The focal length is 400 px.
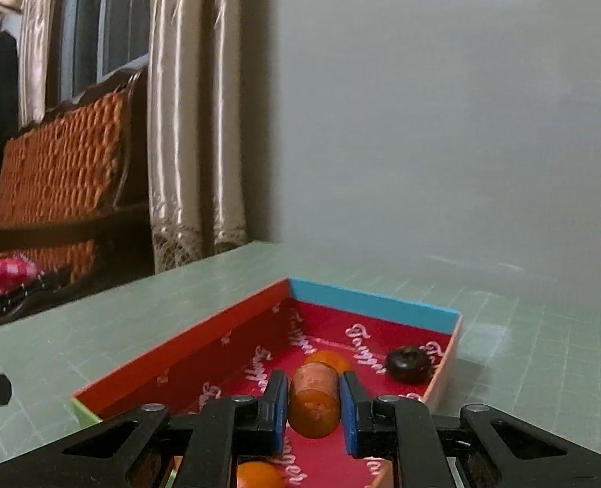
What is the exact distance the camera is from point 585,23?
1.256ft

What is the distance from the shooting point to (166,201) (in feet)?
2.426

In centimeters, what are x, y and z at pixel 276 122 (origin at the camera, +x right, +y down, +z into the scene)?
(-4.6, -22.8, 74.4)

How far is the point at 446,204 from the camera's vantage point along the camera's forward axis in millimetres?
567

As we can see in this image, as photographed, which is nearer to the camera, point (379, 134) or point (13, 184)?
point (379, 134)

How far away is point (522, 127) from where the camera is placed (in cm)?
47.6

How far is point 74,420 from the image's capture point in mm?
249

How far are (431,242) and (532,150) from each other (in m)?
0.206

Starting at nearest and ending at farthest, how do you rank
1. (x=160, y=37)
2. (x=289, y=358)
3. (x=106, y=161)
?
(x=289, y=358) < (x=160, y=37) < (x=106, y=161)

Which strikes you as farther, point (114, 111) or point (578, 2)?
point (114, 111)

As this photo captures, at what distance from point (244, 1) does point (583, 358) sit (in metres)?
0.843

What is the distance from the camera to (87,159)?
2.979ft

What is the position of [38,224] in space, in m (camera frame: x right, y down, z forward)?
(-0.478, -0.046, 0.635)

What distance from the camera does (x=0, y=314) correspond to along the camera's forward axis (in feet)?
2.221

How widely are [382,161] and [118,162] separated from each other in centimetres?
56.6

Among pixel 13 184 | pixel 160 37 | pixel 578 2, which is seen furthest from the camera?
pixel 13 184

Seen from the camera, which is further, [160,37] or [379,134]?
[160,37]

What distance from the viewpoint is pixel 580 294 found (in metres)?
0.454

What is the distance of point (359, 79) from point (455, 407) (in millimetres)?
522

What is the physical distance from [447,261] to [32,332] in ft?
1.843

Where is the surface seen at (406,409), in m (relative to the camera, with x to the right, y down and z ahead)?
(0.024, 0.038, 0.086)

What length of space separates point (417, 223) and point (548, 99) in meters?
0.271

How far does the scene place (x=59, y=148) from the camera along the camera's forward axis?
110.2 cm
